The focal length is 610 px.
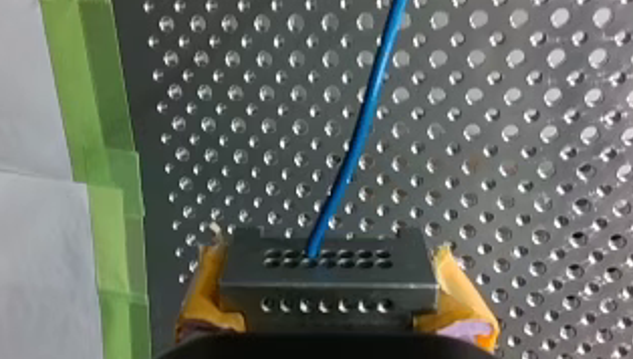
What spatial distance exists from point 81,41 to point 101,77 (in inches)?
0.98

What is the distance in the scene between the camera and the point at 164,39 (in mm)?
368

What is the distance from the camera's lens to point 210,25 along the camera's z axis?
1.173 ft

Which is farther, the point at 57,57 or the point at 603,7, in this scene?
the point at 57,57

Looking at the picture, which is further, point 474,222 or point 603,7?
point 474,222

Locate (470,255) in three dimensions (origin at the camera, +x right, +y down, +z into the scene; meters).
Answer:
(0.093, 0.045, 0.364)

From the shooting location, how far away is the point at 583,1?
0.306m

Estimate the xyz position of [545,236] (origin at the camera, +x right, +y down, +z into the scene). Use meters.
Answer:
(0.132, 0.033, 0.351)

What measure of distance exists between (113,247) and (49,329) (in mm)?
110

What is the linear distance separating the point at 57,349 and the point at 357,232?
10.86 inches

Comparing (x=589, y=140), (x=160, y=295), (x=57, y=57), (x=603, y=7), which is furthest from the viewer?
(x=160, y=295)

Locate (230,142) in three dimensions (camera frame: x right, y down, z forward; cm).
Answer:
(-5.4, -2.3, 37.9)

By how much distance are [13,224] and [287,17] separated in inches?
10.48

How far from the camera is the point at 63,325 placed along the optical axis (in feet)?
1.556

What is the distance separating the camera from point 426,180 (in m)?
0.355

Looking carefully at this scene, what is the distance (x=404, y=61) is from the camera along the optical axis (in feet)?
1.108

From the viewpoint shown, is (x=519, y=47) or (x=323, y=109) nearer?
(x=519, y=47)

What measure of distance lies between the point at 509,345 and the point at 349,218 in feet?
0.416

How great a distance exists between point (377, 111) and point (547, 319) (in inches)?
6.37

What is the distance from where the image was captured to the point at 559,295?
0.358m

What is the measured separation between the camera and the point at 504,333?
0.375 m

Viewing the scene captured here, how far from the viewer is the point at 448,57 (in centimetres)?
32.9

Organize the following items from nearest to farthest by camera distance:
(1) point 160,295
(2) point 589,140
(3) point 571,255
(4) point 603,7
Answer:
(4) point 603,7
(2) point 589,140
(3) point 571,255
(1) point 160,295
